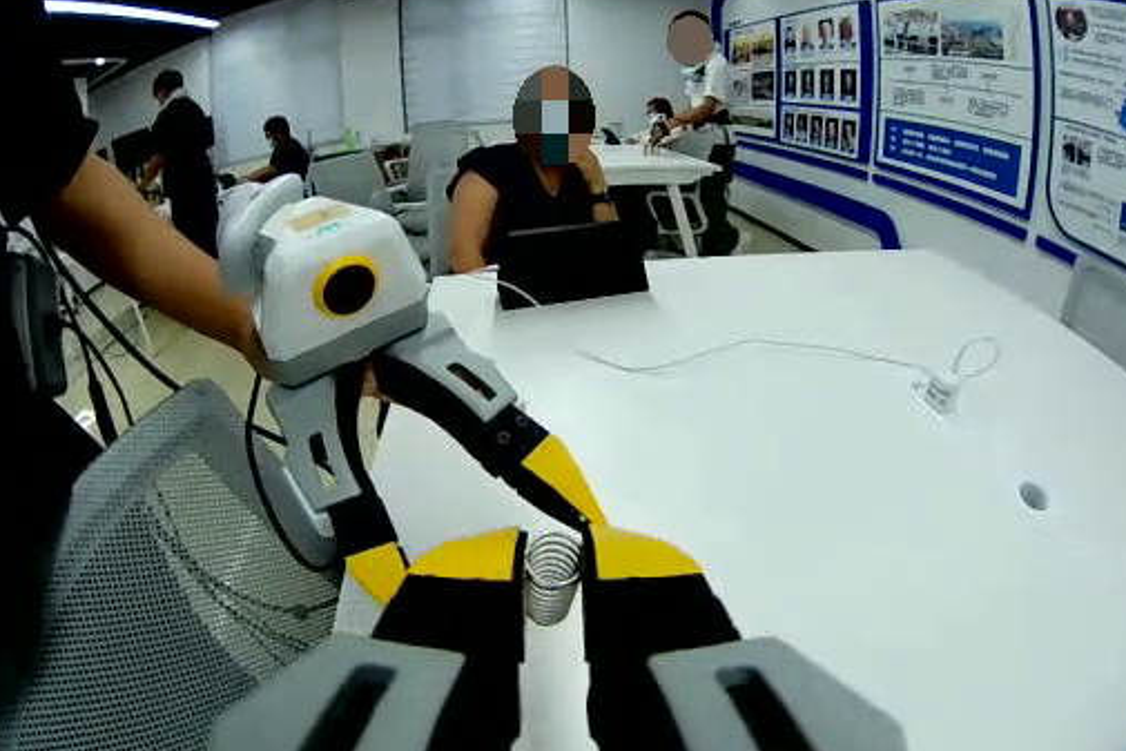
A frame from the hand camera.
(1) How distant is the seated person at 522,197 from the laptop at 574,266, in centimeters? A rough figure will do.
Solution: 49
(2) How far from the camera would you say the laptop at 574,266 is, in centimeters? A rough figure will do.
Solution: 66
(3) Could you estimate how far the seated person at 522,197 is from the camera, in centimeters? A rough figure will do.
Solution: 110
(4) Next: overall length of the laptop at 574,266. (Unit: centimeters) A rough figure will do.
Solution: 22
